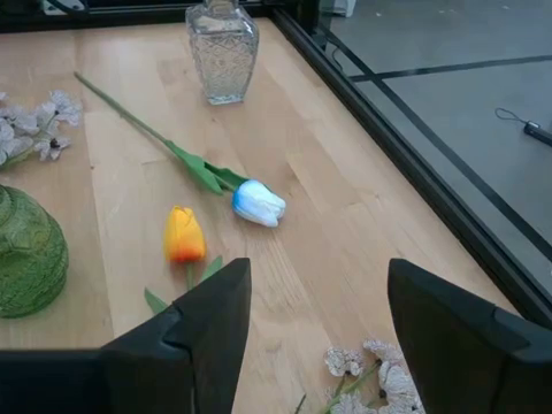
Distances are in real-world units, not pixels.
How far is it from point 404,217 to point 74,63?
443 mm

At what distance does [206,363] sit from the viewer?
0.211ft

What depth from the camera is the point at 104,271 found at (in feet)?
0.941

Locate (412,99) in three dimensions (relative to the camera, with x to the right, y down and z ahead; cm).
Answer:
(78.6, -61.9, 211.1)

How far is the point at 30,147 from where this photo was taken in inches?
13.82

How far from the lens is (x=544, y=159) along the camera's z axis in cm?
184.8

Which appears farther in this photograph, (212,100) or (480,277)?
(212,100)

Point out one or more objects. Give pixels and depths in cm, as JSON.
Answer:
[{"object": "orange tulip", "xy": [184, 234], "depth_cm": 27.7}, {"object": "white tulip", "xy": [260, 201], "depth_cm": 31.6}, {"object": "black frame rail", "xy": [400, 137], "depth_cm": 40.3}]

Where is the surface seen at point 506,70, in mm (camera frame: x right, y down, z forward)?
(1571, -928, 2462)

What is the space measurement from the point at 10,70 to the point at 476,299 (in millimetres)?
554

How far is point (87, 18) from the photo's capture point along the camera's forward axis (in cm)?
53.4

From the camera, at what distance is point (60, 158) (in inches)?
14.31

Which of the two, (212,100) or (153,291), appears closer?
(153,291)

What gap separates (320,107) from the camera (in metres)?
0.460

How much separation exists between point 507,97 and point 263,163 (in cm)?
242.7

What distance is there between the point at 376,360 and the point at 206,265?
146 mm

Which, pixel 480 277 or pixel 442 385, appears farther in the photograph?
pixel 480 277

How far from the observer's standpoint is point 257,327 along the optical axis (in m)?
0.268
